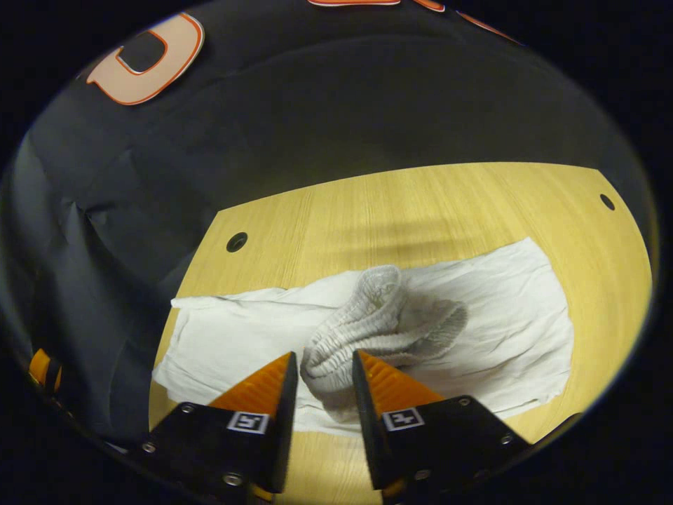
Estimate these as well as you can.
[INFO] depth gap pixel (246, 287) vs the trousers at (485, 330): 8.8 inches
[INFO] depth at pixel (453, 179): 15.3 inches
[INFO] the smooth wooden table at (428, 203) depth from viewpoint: 14.9 inches
